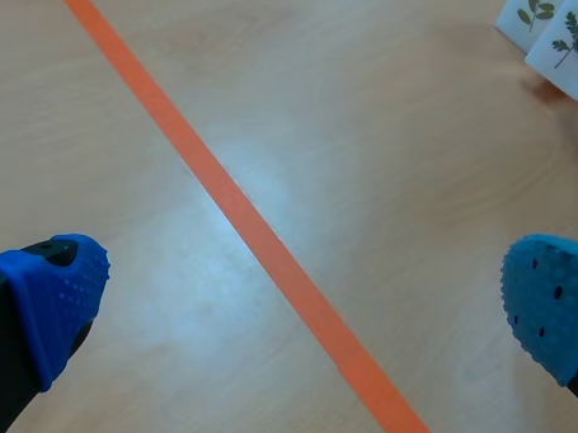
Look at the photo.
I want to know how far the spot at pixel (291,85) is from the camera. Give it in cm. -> 37.3
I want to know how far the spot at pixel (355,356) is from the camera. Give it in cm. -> 27.0
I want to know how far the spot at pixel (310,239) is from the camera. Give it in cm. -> 30.5
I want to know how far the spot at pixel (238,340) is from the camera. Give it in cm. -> 26.5
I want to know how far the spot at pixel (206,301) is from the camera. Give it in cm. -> 27.4
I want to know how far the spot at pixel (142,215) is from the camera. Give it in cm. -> 29.7
